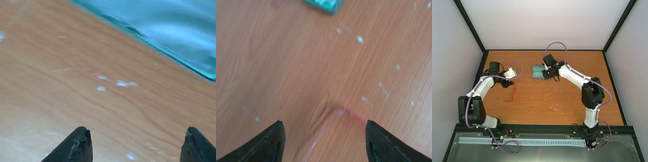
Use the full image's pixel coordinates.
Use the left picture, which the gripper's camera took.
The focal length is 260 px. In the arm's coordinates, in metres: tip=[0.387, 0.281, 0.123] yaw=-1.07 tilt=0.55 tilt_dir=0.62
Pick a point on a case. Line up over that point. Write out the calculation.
Case: at (151, 4)
Where the gripper would land: (147, 97)
Offset right in the image ≈ 0.005 m
Offset up in the image ≈ 0.075 m
Image right, in the arm's axes = (cos(yaw), sin(yaw)) = (cos(-1.07), sin(-1.07)) = (0.480, -0.877)
Image up, in the arm's axes = (-sin(yaw), cos(yaw)) = (0.877, 0.480)
Move = offset right × image right + offset up × image up = 0.005 × (0.480, -0.877) + 0.075 × (0.877, 0.480) = (0.068, 0.032) m
Goal = tip + move = (0.387, 0.281) + (0.068, 0.032) = (0.455, 0.313) m
Length of the move = √(0.068² + 0.032²) = 0.075 m
Lined up to begin with (within 0.02 m)? 0.075 ≥ 0.02, so no
